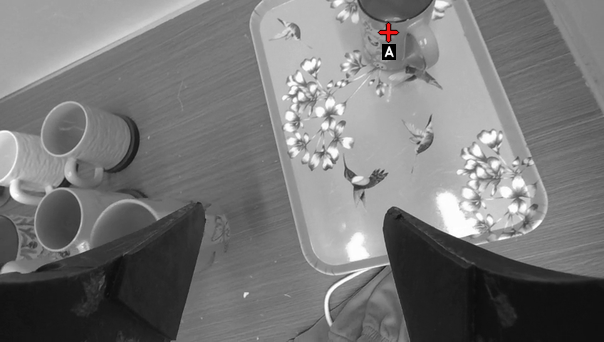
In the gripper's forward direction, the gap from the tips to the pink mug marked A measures 0.27 m.
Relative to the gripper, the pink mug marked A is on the right.
